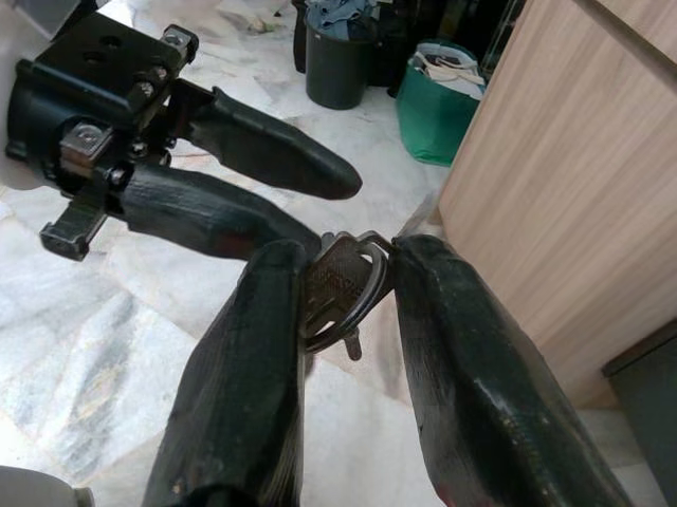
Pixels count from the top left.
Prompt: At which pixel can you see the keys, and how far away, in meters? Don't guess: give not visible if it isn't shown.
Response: <341, 283>, 0.10 meters

